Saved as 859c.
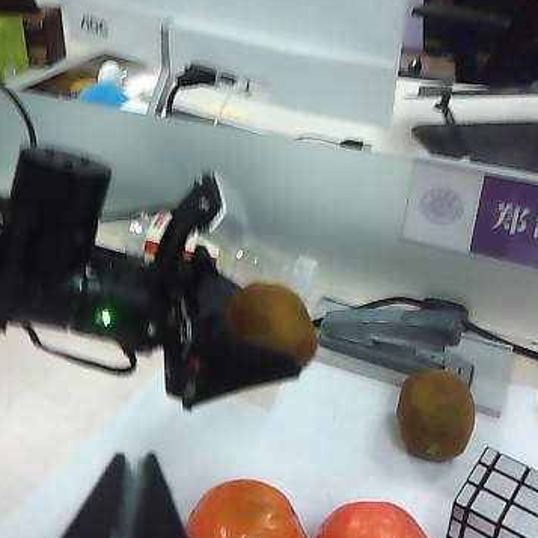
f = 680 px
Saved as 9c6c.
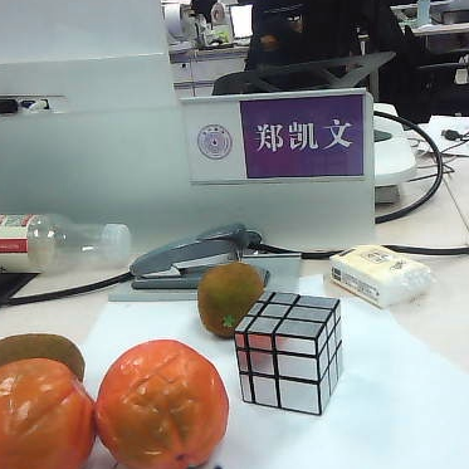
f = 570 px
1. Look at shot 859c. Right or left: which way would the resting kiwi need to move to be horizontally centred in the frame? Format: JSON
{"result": "left"}
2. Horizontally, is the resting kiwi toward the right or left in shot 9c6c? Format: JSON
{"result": "left"}
